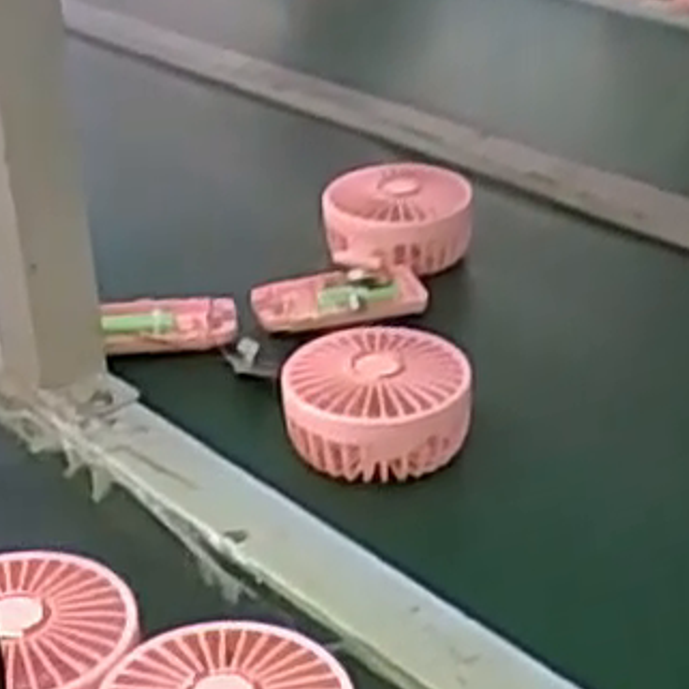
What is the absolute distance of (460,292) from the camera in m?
0.80

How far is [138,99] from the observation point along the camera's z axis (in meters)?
1.14

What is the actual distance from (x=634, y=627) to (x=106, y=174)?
0.69m

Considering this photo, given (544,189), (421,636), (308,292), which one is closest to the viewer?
(421,636)

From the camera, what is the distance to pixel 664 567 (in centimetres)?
68.1

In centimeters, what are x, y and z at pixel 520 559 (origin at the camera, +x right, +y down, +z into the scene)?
(8.7, 10.7, 71.0)

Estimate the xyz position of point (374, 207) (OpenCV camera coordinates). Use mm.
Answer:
(16, -75, 797)

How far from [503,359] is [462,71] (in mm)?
627

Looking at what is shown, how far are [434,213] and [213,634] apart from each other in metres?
0.34

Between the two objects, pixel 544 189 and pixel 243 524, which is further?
pixel 544 189

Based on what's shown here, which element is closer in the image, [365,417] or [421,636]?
[421,636]

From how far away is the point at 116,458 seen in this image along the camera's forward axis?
66.7 centimetres

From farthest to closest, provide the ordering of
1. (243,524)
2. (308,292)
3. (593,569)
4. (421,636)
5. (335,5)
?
(335,5)
(308,292)
(593,569)
(243,524)
(421,636)

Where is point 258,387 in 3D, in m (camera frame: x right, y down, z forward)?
(-0.043, 0.021, 0.712)

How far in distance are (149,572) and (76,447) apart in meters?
0.10

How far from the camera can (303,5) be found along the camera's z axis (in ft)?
4.48

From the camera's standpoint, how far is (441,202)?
0.79 metres

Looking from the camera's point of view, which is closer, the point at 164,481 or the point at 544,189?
the point at 164,481

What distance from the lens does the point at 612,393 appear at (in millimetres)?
746

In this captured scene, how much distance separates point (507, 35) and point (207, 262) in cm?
34.5

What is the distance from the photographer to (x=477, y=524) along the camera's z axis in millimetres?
720

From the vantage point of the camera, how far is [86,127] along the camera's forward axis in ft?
3.88

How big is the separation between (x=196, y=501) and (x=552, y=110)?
785 mm
